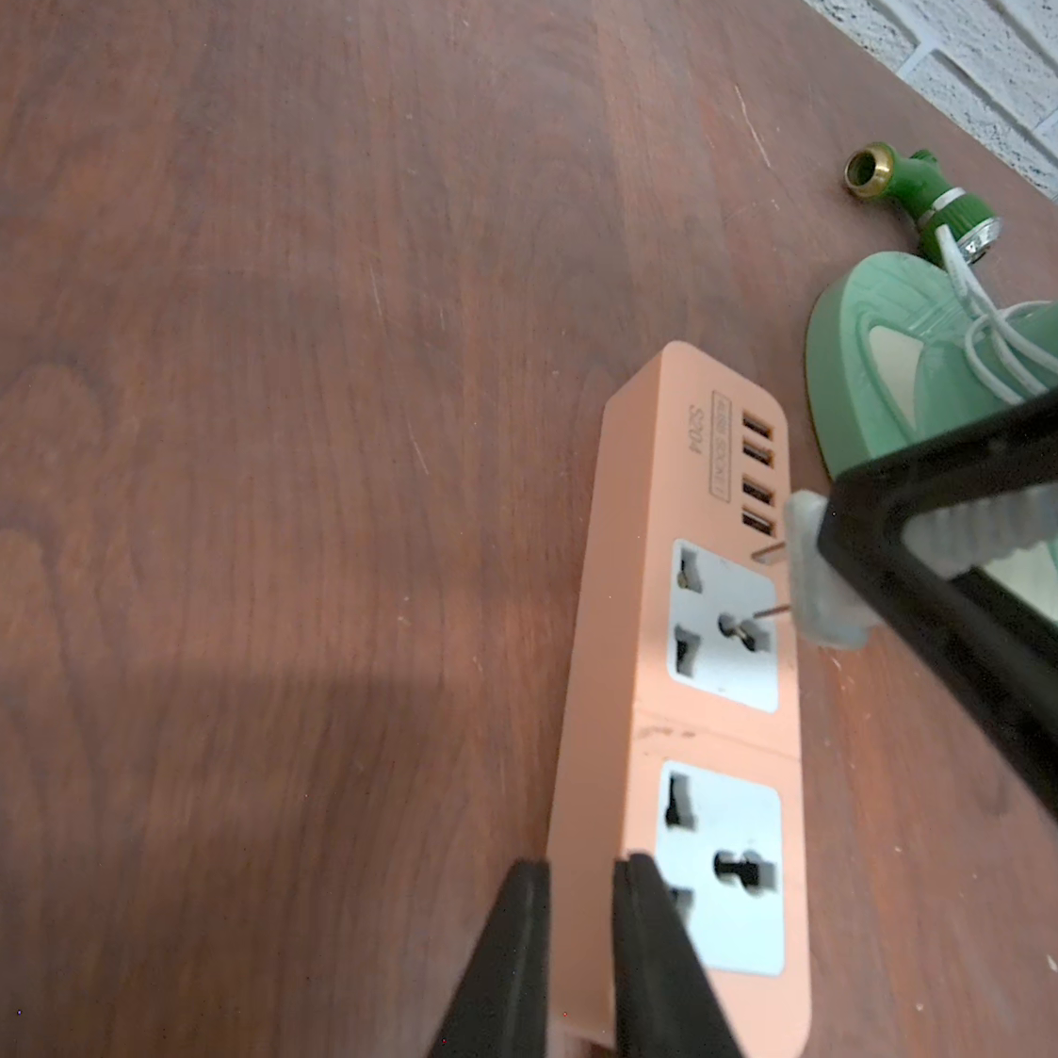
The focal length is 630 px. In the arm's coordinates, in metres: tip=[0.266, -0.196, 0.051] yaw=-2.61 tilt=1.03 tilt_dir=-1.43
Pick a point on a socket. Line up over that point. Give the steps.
Socket: pixel (725, 631)
Going straight down, the gripper lands at: (475, 861)
Offset right in the image ≈ 0.047 m
Offset up in the image ≈ 0.044 m
Image right, in the arm's axes = (cos(yaw), sin(yaw)) = (cos(-2.61), sin(-2.61)) = (-0.862, -0.507)
Image up, in the arm's axes = (-sin(yaw), cos(yaw)) = (0.507, -0.862)
Move = offset right × image right + offset up × image up = 0.047 × (-0.862, -0.507) + 0.044 × (0.507, -0.862) = (-0.018, -0.062) m
Target = tip + move = (0.266, -0.196) + (-0.018, -0.062) = (0.248, -0.258) m
Distance to move = √((-0.018)² + (-0.062)²) = 0.065 m
Lined up already (within 0.02 m)? 0.065 ≥ 0.02, so no
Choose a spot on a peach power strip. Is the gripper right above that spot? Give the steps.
Peach power strip: pixel (636, 560)
Going straight down, the gripper lands at: (475, 861)
Offset right in the image ≈ 0.024 m
Offset up in the image ≈ 0.058 m
Image right, in the arm's axes = (cos(yaw), sin(yaw)) = (cos(-2.61), sin(-2.61)) = (-0.862, -0.507)
Image up, in the arm's axes = (-sin(yaw), cos(yaw)) = (0.507, -0.862)
Move = offset right × image right + offset up × image up = 0.024 × (-0.862, -0.507) + 0.058 × (0.507, -0.862) = (0.009, -0.062) m
Target = tip + move = (0.266, -0.196) + (0.009, -0.062) = (0.275, -0.258) m
Distance to move = √(0.009² + (-0.062)²) = 0.063 m
Lined up (within 0.02 m)? 0.063 ≥ 0.02, so no
